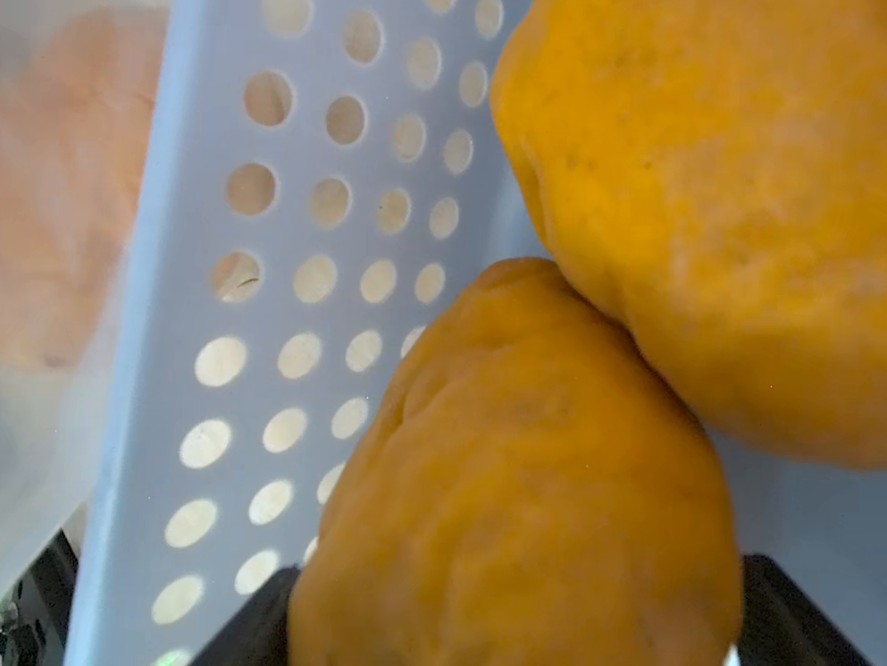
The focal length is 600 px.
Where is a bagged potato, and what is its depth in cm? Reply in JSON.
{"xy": [518, 598], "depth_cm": 6.4}
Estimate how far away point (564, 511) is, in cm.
6.9
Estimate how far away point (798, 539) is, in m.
0.11
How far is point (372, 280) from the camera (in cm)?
12.8
